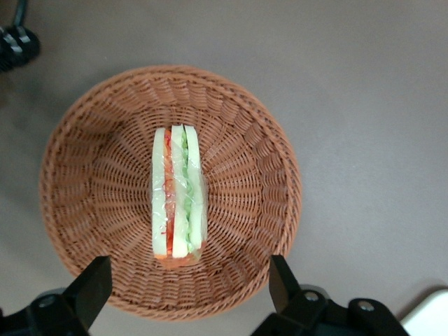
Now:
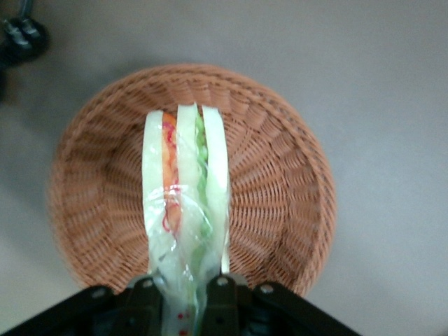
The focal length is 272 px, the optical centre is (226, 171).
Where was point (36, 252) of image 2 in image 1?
[21, 250]
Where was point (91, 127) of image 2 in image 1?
[80, 123]
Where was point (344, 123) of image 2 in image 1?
[306, 117]
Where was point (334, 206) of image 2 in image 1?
[299, 186]
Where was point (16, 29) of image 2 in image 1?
[9, 35]
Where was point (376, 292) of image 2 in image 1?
[344, 270]
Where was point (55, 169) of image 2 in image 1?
[45, 162]
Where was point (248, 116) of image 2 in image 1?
[223, 111]
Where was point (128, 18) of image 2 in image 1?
[113, 28]
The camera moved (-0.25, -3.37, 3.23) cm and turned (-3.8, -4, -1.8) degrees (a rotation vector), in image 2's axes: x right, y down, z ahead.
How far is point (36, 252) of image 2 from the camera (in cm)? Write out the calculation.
Match in image 1: (21, 250)
Lens distortion: small
Corrected for the turn = (21, 250) rotated by (3.8, 4, 1.8) degrees = (50, 222)
Disparity in y = 222 - 252 = -30 px
Pixels from centre = 222 - 171 = 51 px
Depth = (focal length · move down - pixels from centre · move ahead) / disparity = (272 · (-3.37) - 51 · 3.23) / (-30) = (-916.64 - 164.73) / (-30) = -1081.37 / (-30) = 36.0 cm
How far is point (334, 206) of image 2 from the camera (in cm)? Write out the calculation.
Match in image 1: (299, 186)
Lens distortion: small
Corrected for the turn = (299, 186) rotated by (3.8, 4, 1.8) degrees = (319, 171)
Disparity in y = 171 - 206 = -35 px
Pixels from centre = 171 - 171 = 0 px
Depth = (focal length · move down - pixels from centre · move ahead) / disparity = (272 · (-3.37) - 0 · 3.23) / (-35) = (-916.64 - 0) / (-35) = -916.64 / (-35) = 26.2 cm
